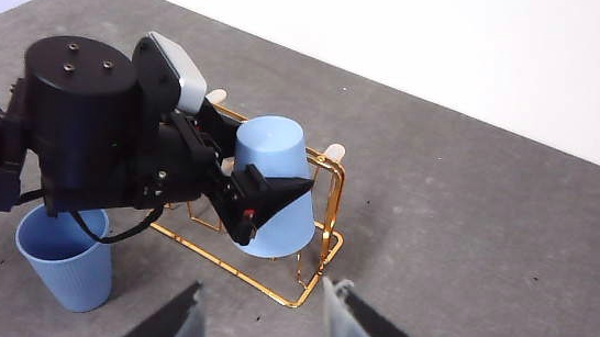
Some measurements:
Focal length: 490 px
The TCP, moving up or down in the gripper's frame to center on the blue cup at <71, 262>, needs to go 14.8 cm down.
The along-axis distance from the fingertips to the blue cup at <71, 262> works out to 29.8 cm.
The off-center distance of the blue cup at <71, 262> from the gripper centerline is 18.6 cm left.
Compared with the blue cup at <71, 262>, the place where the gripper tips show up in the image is lower.
